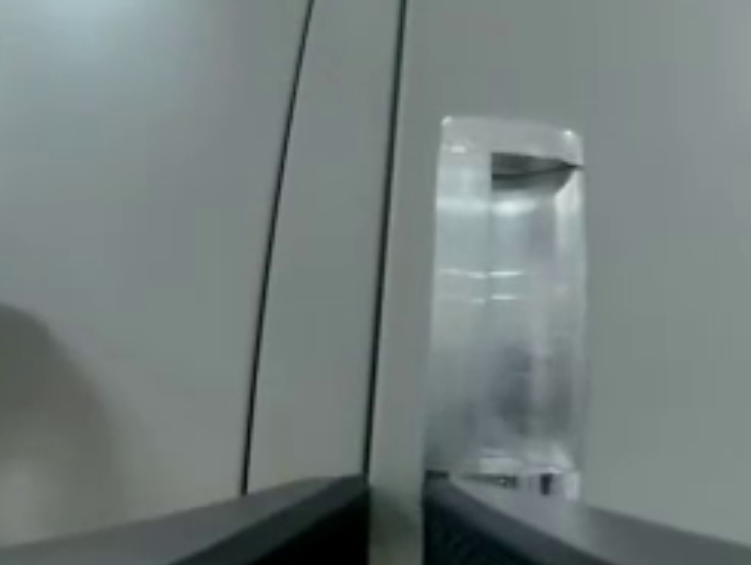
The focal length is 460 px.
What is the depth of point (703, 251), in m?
0.126
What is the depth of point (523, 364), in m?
0.116
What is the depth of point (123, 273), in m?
0.115
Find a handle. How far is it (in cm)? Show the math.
Location: (511, 300)
Opposite edges: (430, 303), (583, 309)
Span in pixels = √((583 − 430)² + (309 − 303)²) = 153 px
Physical span ≈ 4.2 cm
Depth = focal length × physical span / span in pixels = 460 × 4.2 / 153 = 12.6 cm
